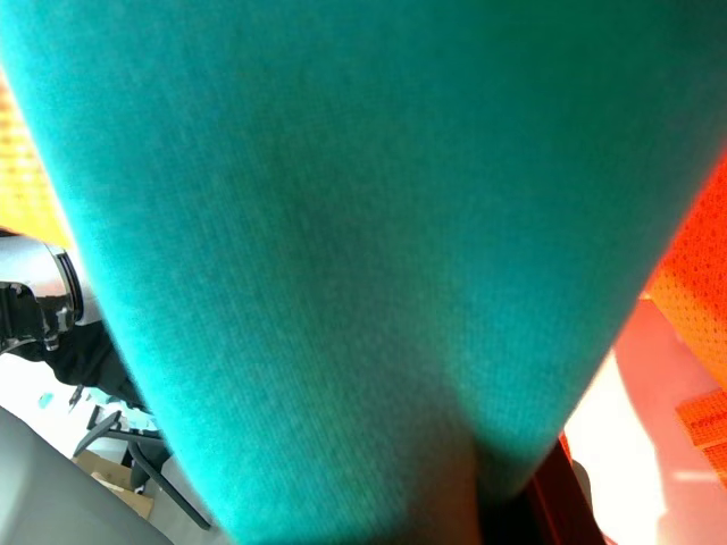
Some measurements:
How far is the teal strap located at x=318, y=261 from me, looking through this camera?
Answer: Somewhere near 0.049 metres.
The surface at x=712, y=100 is how far from the camera?
Answer: Looks like 0.049 metres.
Is the surface at x=324, y=119 at a shallower depth than the surface at x=615, y=458? Return a boolean.
Answer: true
Camera-to-surface at x=448, y=28 range?
Answer: Around 0.045 metres.
From where this photo was taken, how far away is the surface at x=493, y=128?
Answer: The depth is 0.049 metres.
Could you estimate how far the surface at x=406, y=183 is from the camera?
Answer: Depth: 0.049 metres.
